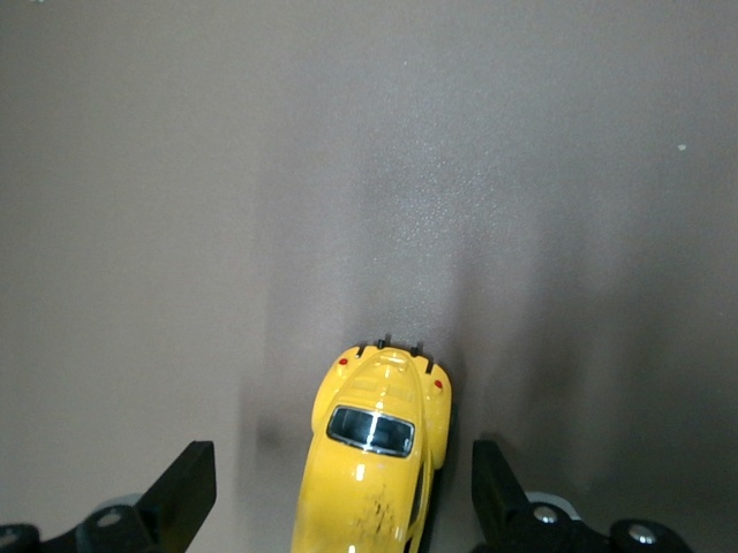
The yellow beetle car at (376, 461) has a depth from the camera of 12.7 centimeters.
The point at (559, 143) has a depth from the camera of 14.6 centimeters.
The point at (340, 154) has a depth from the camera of 16.3 centimeters.
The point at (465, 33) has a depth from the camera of 15.2 centimeters.
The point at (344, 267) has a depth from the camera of 16.4 centimeters.
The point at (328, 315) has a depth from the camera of 16.6 centimeters.
